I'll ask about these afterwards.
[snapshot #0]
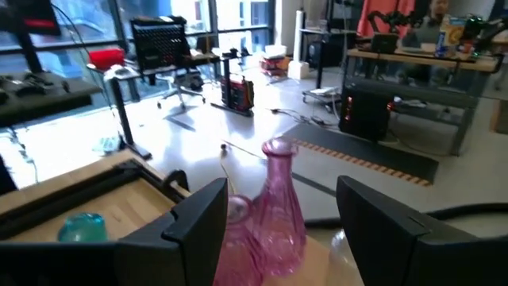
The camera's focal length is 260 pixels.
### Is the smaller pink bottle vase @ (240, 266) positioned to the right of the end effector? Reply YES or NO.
NO.

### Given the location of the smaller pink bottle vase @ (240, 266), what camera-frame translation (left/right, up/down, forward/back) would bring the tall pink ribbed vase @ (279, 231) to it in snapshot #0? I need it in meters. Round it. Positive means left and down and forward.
[0.04, 0.02, -0.04]

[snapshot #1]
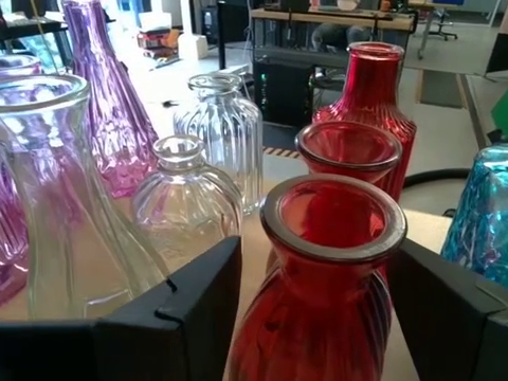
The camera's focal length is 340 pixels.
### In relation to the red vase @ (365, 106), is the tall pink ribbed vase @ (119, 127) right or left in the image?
left

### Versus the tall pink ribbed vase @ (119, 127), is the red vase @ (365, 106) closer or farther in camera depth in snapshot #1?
closer

